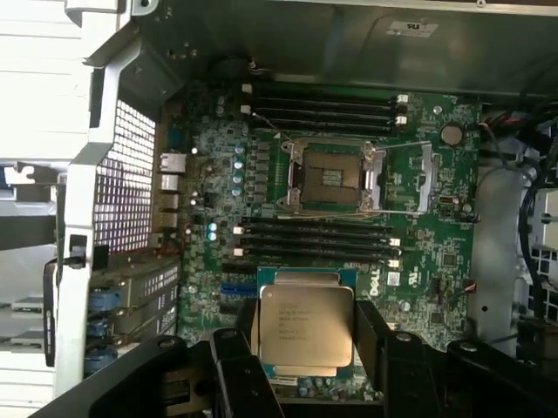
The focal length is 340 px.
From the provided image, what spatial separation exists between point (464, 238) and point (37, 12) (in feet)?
1.673

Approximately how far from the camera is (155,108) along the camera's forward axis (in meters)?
0.296

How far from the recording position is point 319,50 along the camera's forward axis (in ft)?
0.896

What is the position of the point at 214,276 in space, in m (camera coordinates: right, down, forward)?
(-0.064, 0.064, 0.345)

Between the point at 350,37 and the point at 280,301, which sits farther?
the point at 350,37

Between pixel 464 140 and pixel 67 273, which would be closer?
pixel 67 273

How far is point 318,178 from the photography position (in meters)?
0.340

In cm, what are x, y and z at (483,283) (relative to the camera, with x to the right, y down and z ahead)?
(20.8, 7.1, 34.5)

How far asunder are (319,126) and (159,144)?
0.153 metres

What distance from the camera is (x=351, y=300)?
0.144 m

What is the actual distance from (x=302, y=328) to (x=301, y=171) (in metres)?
0.215

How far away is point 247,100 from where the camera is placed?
33.4 centimetres

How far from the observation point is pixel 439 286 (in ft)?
1.102

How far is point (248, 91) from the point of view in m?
0.325

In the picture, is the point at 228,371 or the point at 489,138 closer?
the point at 228,371

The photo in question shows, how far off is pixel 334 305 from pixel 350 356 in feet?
0.073

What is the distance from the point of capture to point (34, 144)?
37.1cm

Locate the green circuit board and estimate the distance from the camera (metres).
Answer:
(437,253), 0.338 metres
